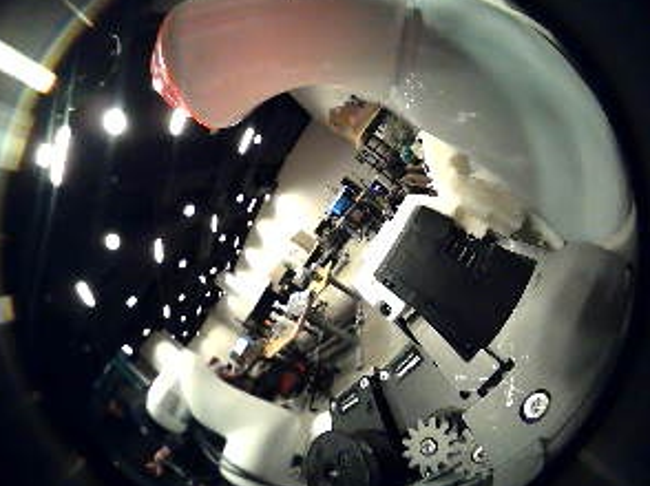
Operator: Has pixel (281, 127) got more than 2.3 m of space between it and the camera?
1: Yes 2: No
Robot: 1
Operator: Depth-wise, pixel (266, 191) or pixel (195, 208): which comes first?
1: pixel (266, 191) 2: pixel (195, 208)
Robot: 2
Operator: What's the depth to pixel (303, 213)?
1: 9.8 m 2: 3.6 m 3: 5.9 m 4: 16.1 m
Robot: 3
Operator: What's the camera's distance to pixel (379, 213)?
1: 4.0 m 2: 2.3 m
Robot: 1
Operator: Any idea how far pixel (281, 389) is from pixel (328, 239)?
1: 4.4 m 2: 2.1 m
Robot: 1
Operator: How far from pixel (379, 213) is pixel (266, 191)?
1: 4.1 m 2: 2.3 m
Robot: 1
